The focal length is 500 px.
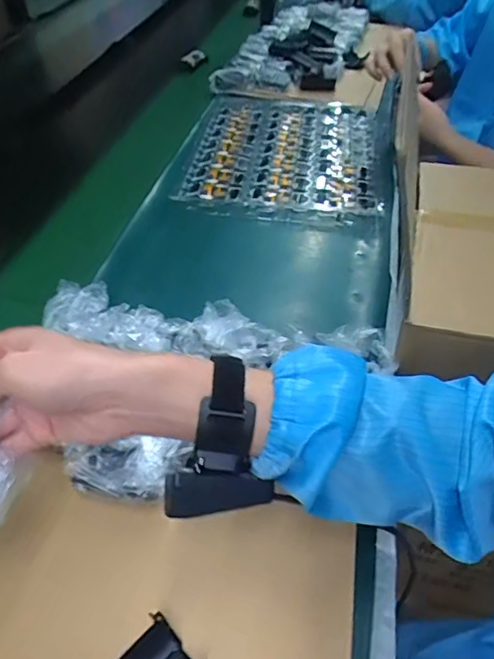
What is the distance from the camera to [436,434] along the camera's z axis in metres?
0.313

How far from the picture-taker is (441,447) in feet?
1.022

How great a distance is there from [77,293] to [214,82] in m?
0.656

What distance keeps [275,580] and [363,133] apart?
0.745 meters

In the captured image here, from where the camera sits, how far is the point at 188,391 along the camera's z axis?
0.315m

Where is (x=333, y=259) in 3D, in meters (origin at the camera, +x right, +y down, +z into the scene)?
(0.111, -0.090, 0.647)

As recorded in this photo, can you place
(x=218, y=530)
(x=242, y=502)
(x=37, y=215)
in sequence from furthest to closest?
1. (x=37, y=215)
2. (x=218, y=530)
3. (x=242, y=502)

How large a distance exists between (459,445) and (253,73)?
90.1 centimetres

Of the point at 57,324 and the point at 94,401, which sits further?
the point at 57,324

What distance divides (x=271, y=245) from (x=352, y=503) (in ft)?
1.311

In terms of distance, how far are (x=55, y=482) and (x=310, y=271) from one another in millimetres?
377

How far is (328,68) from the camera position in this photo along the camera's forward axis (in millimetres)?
1016

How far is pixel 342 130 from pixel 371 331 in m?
0.514

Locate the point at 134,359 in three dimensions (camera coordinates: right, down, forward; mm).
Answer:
(-70, 19, 311)

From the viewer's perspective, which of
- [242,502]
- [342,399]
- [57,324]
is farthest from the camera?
[57,324]

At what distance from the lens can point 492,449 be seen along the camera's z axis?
0.967ft

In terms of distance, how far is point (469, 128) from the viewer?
91.1 centimetres

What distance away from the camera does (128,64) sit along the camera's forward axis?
1256 millimetres

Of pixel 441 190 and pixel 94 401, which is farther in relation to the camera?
pixel 441 190

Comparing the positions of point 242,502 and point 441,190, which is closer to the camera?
point 242,502

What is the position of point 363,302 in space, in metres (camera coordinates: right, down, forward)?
(0.135, -0.031, 0.580)

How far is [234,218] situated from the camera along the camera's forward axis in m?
0.693

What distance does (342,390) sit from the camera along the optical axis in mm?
305
